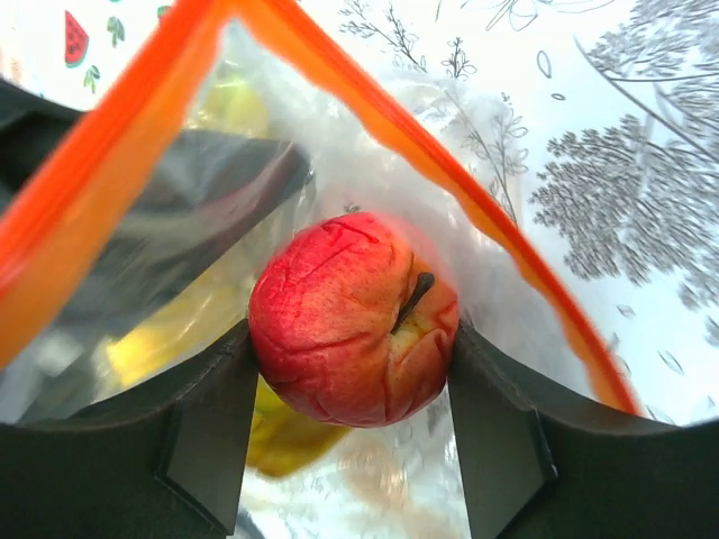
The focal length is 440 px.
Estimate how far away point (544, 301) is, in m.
0.152
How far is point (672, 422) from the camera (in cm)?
13.6
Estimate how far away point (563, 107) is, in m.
0.137
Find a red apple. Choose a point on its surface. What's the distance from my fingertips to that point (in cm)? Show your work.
Where the fingertips would meet: pixel (355, 331), depth ≈ 14.9 cm
Red apple: pixel (355, 320), depth ≈ 11.7 cm
Ahead = object depth - fingertip depth = 11.7 - 14.9 = -3.2 cm
Right of the fingertips ≈ 0.0 cm
Down from the fingertips ≈ -0.7 cm
Straight-line distance = √(ahead² + right² + down²) = √((-3.2)² + 0.0² + (-0.7)²) = 3.3 cm
